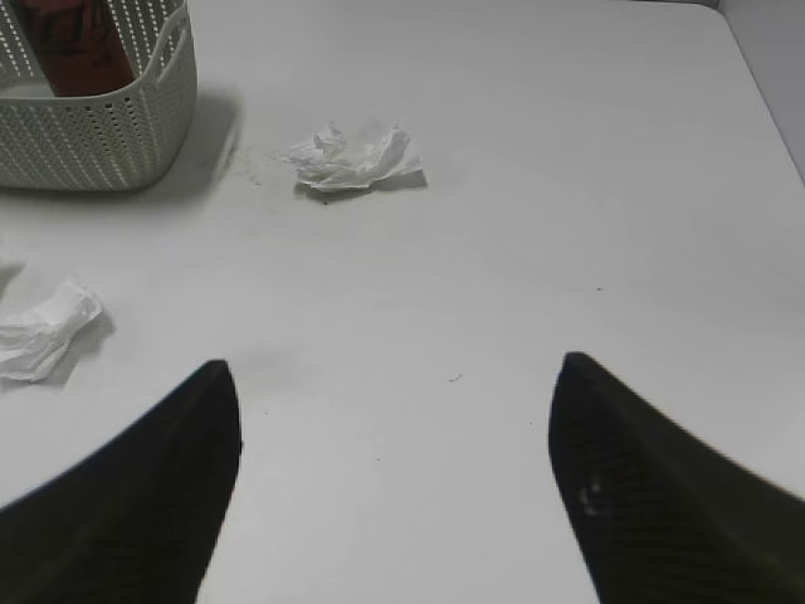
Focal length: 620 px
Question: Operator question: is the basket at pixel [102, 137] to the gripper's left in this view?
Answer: Yes.

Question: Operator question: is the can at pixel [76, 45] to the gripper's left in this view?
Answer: Yes.

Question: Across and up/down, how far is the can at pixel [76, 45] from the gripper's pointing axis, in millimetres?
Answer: Go 198 mm left and 45 mm up.

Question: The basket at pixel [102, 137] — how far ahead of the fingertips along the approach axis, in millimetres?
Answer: 298 mm or so.

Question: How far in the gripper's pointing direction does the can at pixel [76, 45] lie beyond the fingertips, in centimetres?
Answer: About 32.4 cm.

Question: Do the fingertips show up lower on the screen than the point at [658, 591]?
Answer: No.

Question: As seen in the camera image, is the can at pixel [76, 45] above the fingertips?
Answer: Yes.

